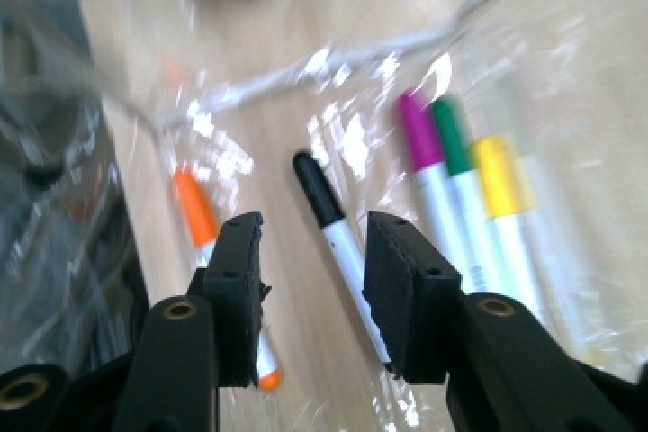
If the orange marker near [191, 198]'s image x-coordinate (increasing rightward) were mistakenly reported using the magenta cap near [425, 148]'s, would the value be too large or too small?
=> too large
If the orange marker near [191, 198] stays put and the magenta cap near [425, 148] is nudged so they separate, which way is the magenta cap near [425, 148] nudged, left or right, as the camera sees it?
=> right
